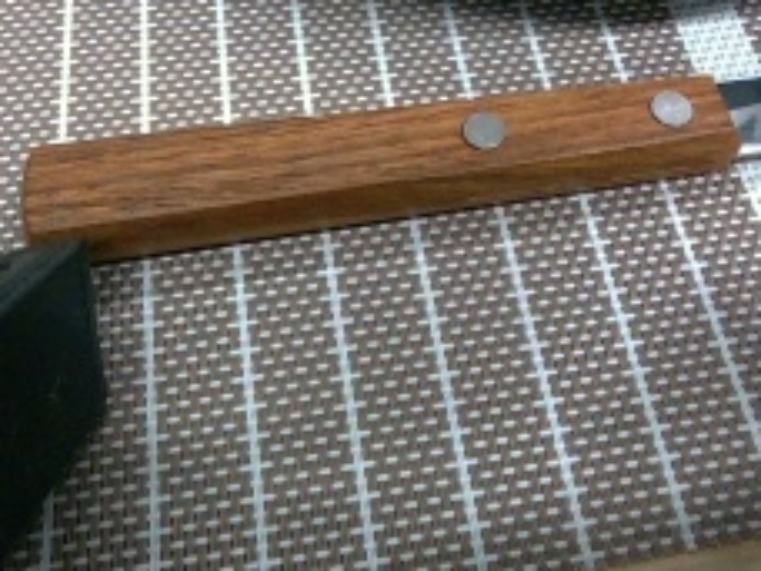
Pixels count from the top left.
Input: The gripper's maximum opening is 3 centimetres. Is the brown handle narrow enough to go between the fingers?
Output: yep
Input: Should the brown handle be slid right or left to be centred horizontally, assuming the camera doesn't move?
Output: right
